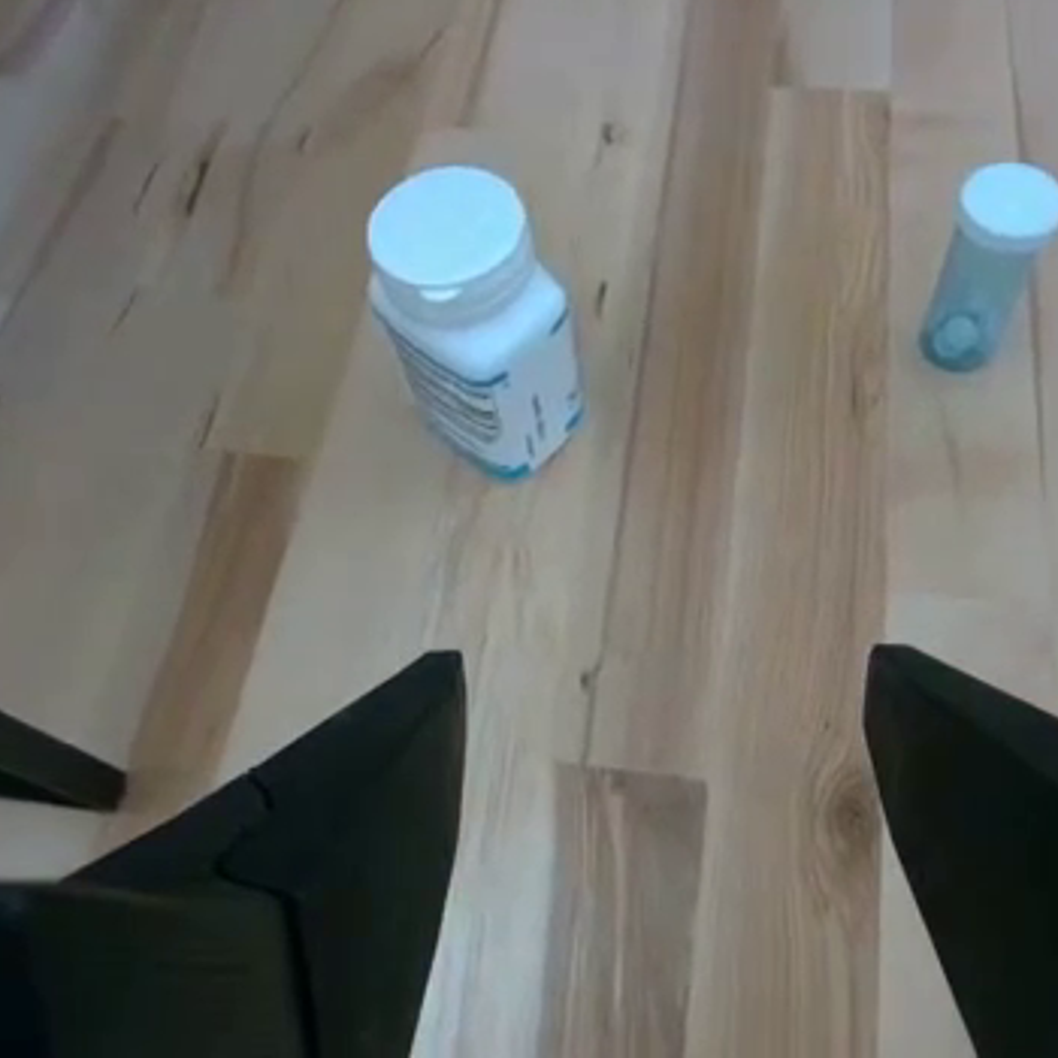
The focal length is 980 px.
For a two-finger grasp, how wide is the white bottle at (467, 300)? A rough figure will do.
It's about 0.05 meters across.

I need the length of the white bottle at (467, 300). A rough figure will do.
around 0.09 meters

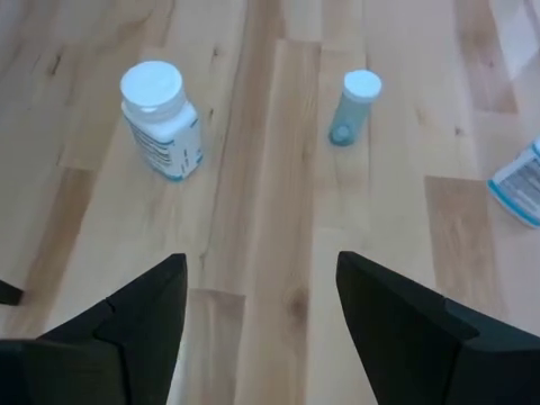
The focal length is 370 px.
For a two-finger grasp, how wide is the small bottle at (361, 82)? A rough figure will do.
It's about 0.02 meters across.

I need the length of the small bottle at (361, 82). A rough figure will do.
around 0.06 meters

